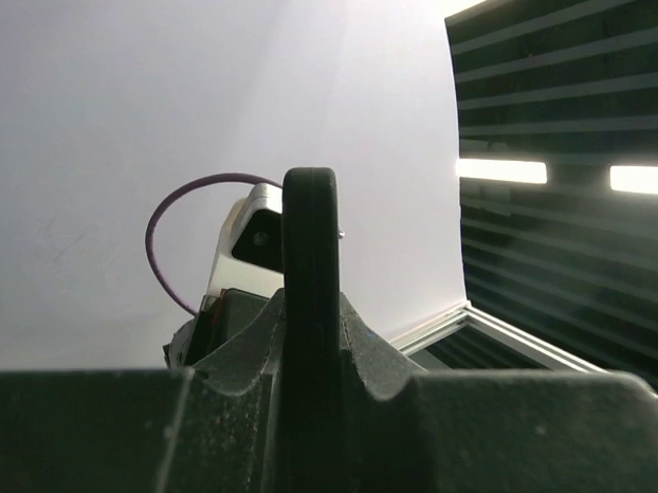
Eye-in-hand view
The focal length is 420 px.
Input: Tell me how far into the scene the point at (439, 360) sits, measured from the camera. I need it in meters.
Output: 3.95 m.
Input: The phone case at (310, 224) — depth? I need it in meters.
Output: That's 0.09 m.
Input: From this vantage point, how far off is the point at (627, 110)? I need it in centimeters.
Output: 240 cm.
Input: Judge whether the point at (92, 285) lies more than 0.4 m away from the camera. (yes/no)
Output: yes
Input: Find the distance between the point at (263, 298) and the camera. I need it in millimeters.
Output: 221 mm from the camera.
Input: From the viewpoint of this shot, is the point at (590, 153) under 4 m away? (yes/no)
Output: yes
